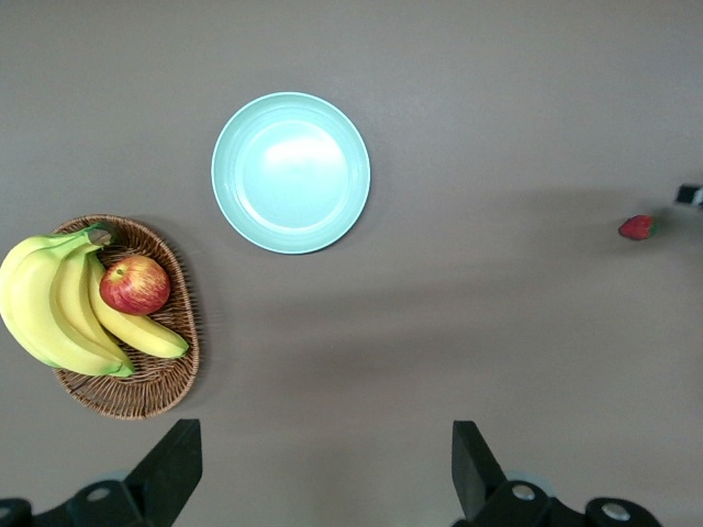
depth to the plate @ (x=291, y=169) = 0.546 m
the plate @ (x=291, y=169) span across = 0.196 m
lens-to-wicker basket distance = 0.587 m
